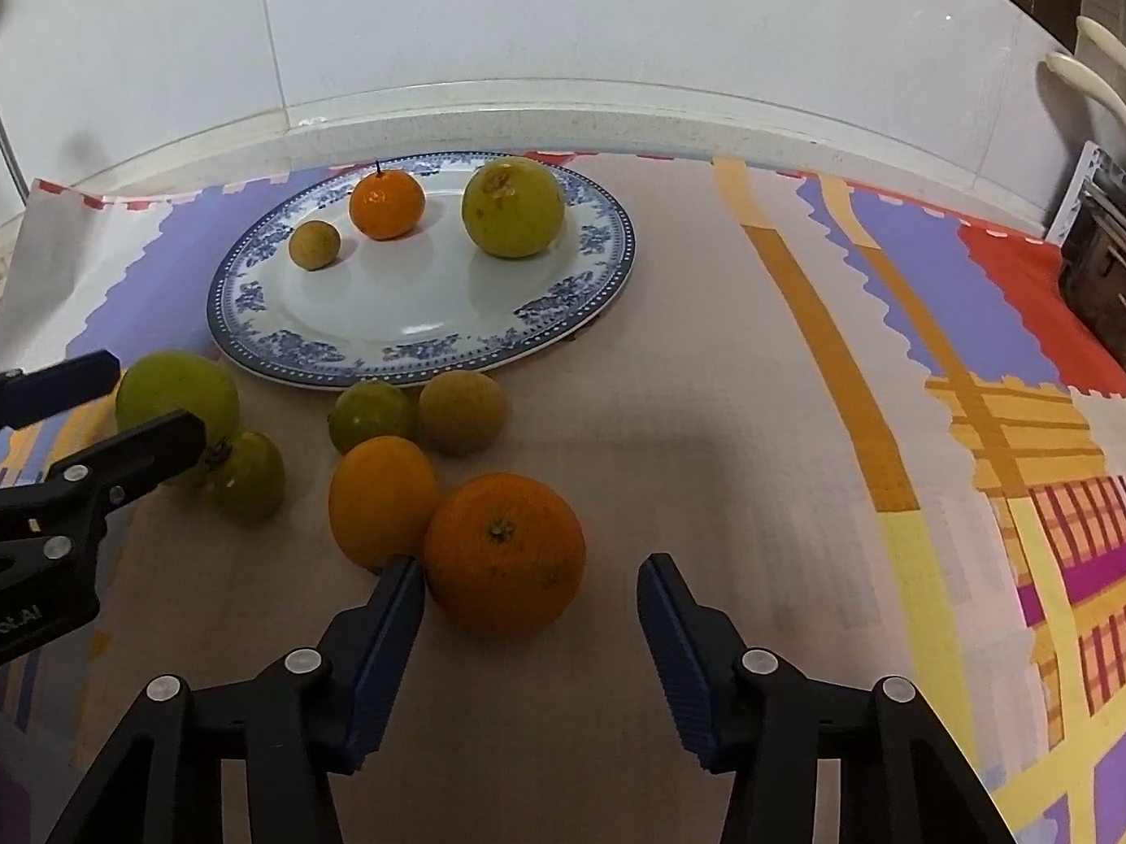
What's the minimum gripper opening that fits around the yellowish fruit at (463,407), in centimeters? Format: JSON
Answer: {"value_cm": 2.9}
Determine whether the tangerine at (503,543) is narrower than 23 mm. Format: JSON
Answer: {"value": false}
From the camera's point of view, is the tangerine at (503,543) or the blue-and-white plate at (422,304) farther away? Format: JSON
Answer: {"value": "blue-and-white plate"}
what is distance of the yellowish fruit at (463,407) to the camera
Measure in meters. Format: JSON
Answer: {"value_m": 0.156}
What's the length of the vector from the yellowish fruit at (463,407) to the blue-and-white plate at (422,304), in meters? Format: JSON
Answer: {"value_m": 0.082}
